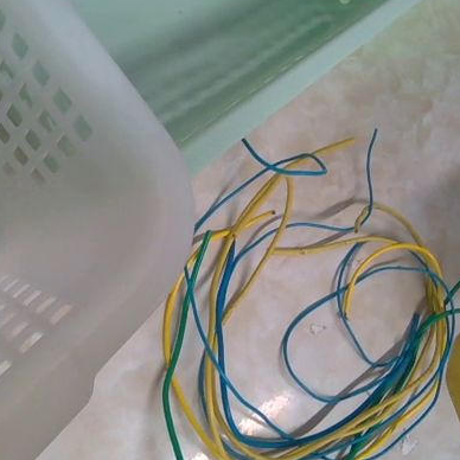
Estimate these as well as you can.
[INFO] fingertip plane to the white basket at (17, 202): 10.2 centimeters
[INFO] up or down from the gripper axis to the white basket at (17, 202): Down
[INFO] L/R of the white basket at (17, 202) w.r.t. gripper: Left
